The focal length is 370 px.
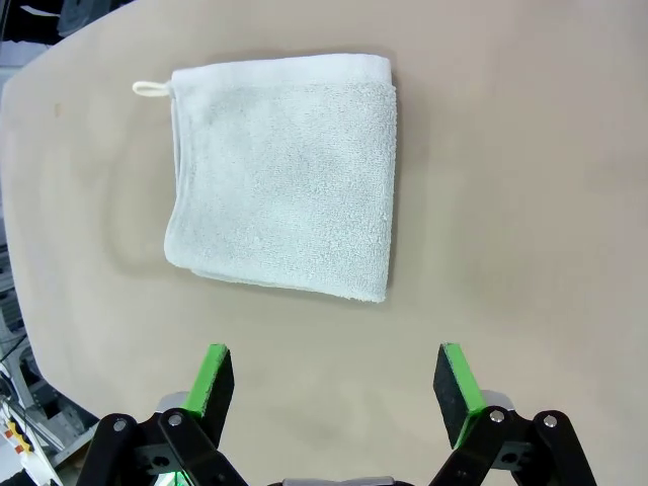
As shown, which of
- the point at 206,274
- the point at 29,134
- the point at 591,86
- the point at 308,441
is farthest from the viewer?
the point at 29,134

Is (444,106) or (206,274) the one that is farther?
(206,274)

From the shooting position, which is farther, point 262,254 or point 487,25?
point 262,254

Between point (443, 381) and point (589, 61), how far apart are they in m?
0.234

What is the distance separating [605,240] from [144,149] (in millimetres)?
409

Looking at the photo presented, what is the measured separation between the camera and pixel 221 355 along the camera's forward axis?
0.441 feet

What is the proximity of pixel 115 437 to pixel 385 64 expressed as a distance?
250 mm

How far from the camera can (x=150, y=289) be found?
36.7 cm

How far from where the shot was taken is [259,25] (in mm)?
258

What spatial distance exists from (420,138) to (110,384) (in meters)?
0.519

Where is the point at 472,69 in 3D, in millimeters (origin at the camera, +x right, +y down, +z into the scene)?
(100, -124, 216)

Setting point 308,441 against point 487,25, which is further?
point 308,441

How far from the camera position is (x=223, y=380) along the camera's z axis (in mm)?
129

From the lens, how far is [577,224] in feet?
0.705

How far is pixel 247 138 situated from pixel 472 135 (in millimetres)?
166

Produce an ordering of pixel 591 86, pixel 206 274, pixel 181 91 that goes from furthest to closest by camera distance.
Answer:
pixel 206 274 > pixel 181 91 > pixel 591 86

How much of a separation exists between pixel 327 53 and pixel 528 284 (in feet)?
0.736

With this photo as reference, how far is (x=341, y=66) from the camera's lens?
230 mm

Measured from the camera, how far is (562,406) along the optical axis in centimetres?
24.6

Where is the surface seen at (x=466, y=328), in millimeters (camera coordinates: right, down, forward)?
(107, 59, 262)

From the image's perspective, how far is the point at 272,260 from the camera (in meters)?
0.278

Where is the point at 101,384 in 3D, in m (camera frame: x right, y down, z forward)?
(-0.345, 0.204, 0.466)

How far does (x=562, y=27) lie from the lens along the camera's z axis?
183 mm
